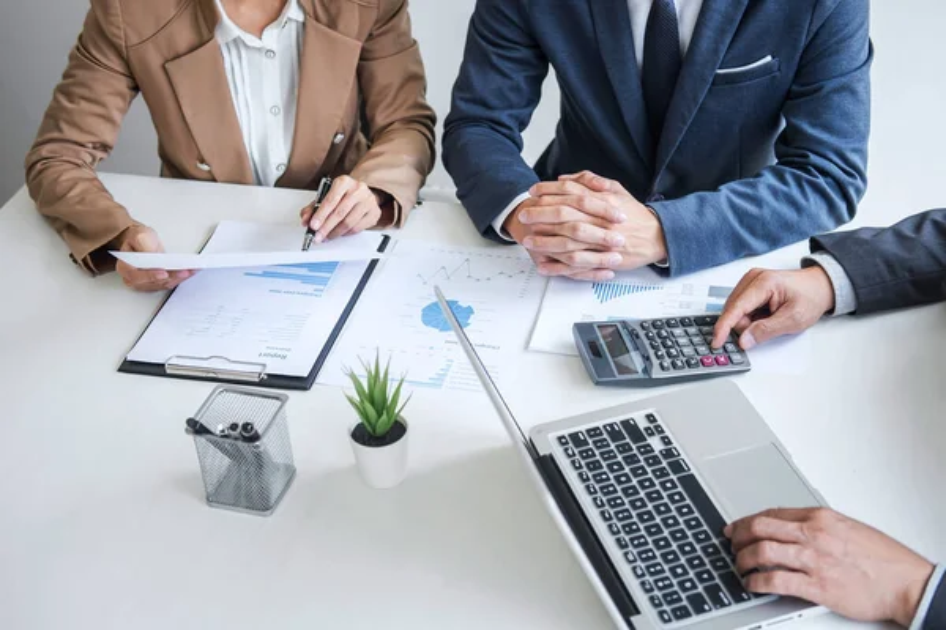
Report the longest visible dimension of the clipboard clip located at 215,369. Report lengths in cm. Roughly is fine. Say it as you would aloud.
Answer:
Eleven centimetres
Size comparison between the desktop calculator located at 656,350 and the black clipboard located at 248,367, please. Which is bigger?
Answer:
The black clipboard
Which one's further back, the laptop keyboard located at 655,517 or the black clipboard located at 248,367?
Answer:
The black clipboard
Estimate the physical length of the document with colorful graph located at 661,303 from the picture. Report lengths in cm. Roughly is fine. Say it as you would aloud.
Answer:
Thirty-one centimetres
For this image, determine the depth of the desktop calculator located at 656,350. Report lengths in cm. Roughly is fine. Say it as you would aloud.
Answer:
One hundred sixty-six centimetres
What depth does the camera see the document with colorful graph located at 661,303 at (cm)? Roughly is fine. Say it as you would aloud.
Answer:
One hundred seventy-six centimetres
Determine the distance from the clipboard clip located at 215,369 to the black clipboard located at 248,367. Report lengths in cm. Roughly is fine. Say it as you would aloud.
Answer:
Four centimetres
